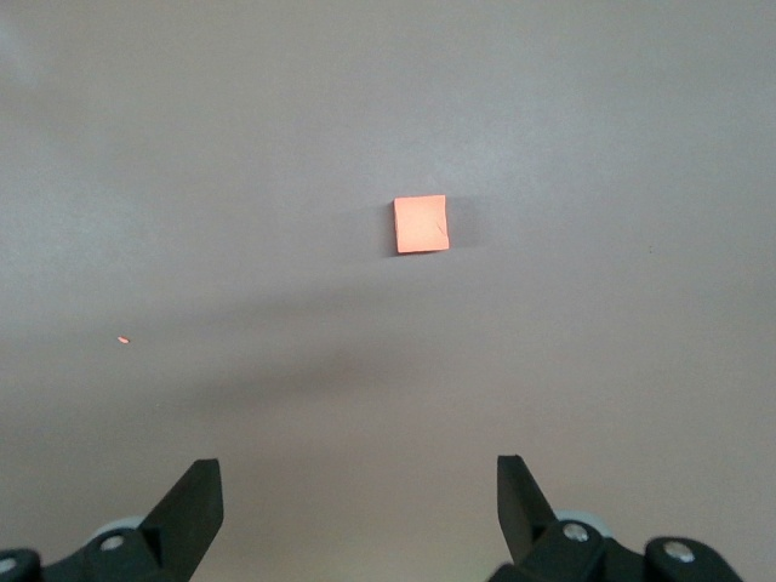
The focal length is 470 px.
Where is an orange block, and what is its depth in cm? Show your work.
Location: (421, 217)
Opposite edges: (419, 197), (423, 251)
Size in pixels = √((423 − 419)² + (251 − 197)²) = 54 px
Actual size ≈ 6.3 cm
Depth = focal length × actual size / size in pixels = 470 × 6.3 / 54 = 54.8 cm
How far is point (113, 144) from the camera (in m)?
0.59
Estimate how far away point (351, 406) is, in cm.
64.2
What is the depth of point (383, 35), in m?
0.56
